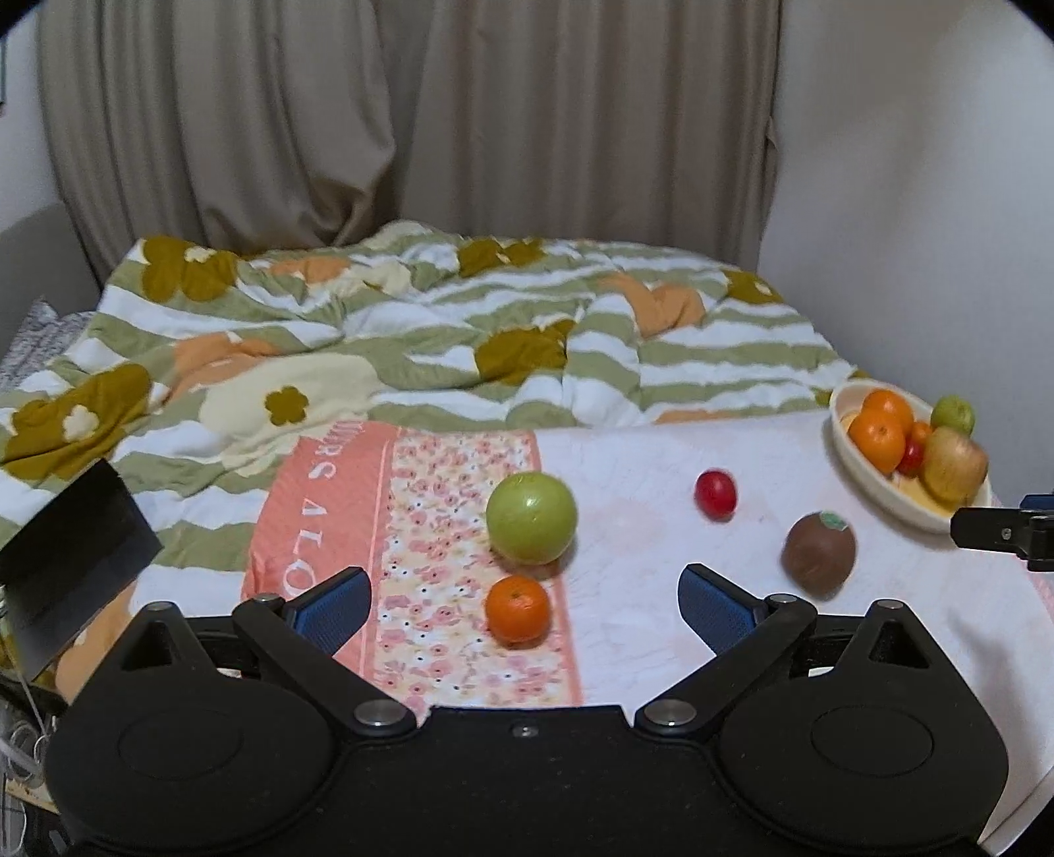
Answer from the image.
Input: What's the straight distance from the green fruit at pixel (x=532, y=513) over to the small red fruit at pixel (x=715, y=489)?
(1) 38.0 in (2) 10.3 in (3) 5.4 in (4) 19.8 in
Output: (3) 5.4 in
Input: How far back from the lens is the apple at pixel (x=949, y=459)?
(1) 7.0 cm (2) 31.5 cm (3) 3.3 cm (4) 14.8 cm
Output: (2) 31.5 cm
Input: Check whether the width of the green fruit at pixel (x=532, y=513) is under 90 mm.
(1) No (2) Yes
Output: (2) Yes
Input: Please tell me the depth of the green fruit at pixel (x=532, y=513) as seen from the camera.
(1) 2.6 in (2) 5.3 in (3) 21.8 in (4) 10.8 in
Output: (4) 10.8 in
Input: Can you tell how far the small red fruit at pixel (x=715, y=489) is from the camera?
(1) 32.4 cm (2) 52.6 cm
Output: (1) 32.4 cm
